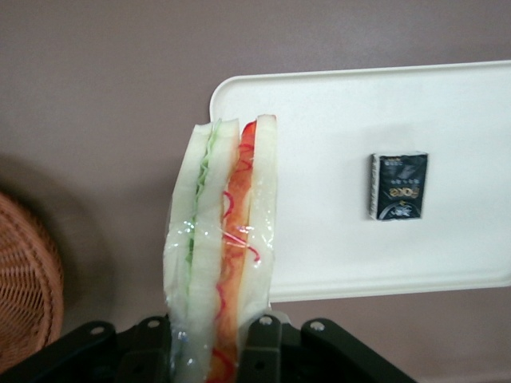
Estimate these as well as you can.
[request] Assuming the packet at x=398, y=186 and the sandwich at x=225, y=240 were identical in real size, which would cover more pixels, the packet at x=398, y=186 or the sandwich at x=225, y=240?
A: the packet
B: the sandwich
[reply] B
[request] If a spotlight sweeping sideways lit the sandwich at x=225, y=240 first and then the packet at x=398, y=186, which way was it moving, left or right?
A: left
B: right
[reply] B
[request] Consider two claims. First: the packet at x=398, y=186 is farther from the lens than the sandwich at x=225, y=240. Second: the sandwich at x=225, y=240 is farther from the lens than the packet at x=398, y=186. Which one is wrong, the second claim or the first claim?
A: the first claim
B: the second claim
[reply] B
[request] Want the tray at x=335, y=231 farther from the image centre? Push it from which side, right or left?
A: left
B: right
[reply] A
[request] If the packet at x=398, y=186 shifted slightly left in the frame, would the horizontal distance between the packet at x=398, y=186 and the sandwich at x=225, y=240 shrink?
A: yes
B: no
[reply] A
